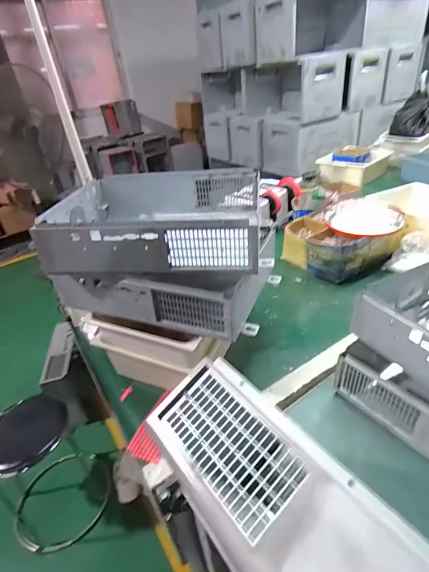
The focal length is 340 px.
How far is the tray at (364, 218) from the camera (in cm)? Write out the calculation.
Opposite edges: (324, 218), (404, 218)
Actual size ≈ 27.3 cm
Size in pixels = 404 - 324 = 80 px
Distance = focal length * actual size / size in pixels = 340 * 27.3 / 80 = 116.0 cm
